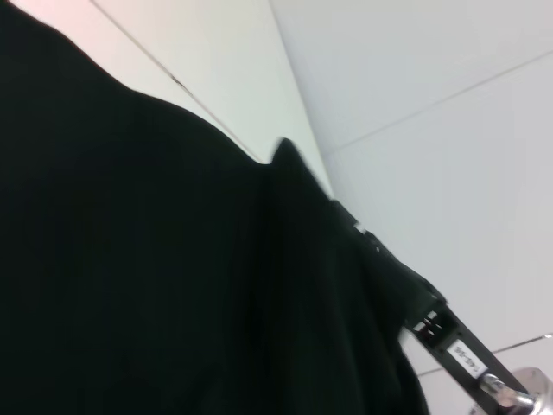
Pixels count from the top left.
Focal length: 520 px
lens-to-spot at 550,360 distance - 63.8 cm
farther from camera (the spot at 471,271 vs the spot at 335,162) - The spot at 335,162
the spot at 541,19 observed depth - 72.5 cm
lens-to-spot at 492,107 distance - 73.0 cm
